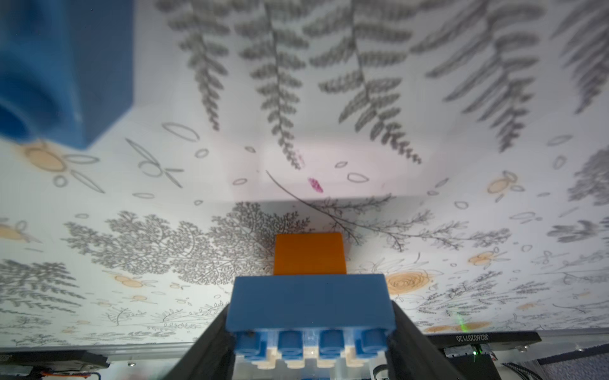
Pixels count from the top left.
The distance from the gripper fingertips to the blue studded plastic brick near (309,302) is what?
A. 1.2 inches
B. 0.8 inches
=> B
